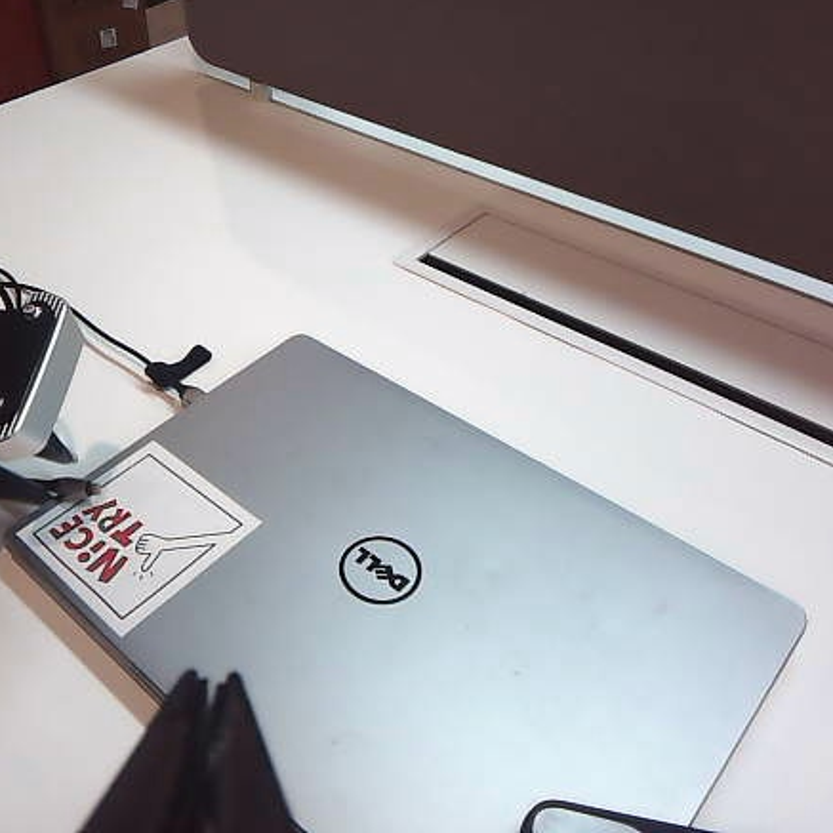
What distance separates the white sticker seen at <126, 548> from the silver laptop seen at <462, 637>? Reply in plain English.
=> The vector from the white sticker seen at <126, 548> to the silver laptop seen at <462, 637> has a length of 170 millimeters.
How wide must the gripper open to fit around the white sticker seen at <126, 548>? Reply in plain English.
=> For the white sticker seen at <126, 548>, the width is 90 millimeters.
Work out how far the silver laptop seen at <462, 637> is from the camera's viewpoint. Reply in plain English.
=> Seen from the camera, the silver laptop seen at <462, 637> lies at a depth of 396 millimeters.
